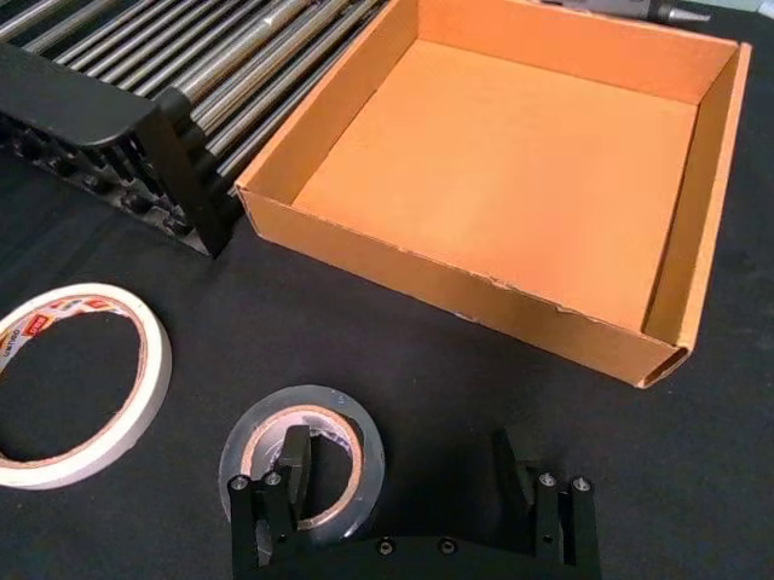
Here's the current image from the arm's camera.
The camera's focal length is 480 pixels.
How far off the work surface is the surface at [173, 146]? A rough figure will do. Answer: about 68 millimetres
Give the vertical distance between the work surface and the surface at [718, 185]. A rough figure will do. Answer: about 37 millimetres
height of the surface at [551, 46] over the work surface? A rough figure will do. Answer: about 17 millimetres
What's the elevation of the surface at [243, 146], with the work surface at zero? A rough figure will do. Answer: about 33 millimetres
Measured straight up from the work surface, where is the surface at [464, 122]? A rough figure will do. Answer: about 0 millimetres
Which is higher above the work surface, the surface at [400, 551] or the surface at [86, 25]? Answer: the surface at [400, 551]
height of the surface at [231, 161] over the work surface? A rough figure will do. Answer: about 33 millimetres
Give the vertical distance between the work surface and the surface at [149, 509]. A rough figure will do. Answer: about 0 millimetres
